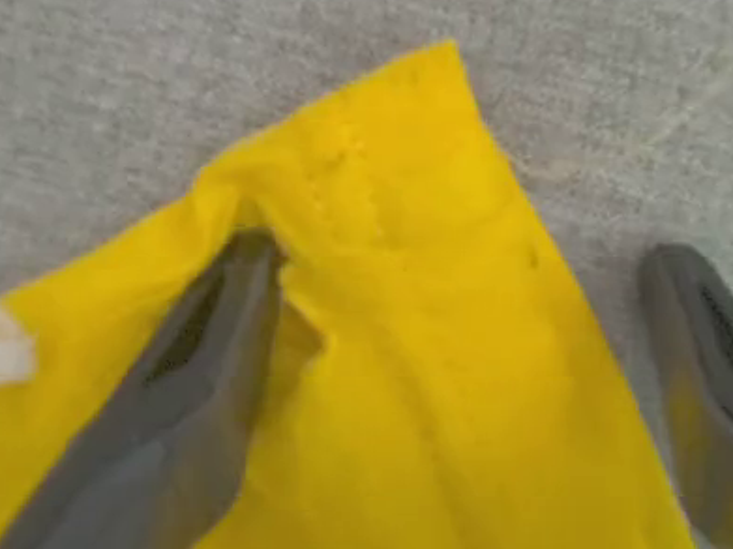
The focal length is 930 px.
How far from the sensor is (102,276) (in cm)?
10.1

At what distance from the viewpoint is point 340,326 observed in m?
0.102

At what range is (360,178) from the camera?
0.101 m

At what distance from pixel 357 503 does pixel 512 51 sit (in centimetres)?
5.2

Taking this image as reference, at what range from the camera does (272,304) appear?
0.100 meters

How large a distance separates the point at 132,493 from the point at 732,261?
2.57 inches

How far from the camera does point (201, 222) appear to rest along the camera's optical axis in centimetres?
10.1

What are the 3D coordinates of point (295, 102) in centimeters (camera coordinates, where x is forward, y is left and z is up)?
(10.0, 0.7, 1.9)

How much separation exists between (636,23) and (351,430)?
54 mm

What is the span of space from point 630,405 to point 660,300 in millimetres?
14

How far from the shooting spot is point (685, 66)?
99 millimetres

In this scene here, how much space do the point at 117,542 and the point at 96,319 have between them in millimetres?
35

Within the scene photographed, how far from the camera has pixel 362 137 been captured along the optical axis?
100mm

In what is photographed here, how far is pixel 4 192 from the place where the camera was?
101mm

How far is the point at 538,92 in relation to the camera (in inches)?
3.91

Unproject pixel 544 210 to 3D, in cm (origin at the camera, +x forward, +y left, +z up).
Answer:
(10.0, -2.0, 0.7)

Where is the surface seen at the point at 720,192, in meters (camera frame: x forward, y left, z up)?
(0.099, -0.039, 0.009)
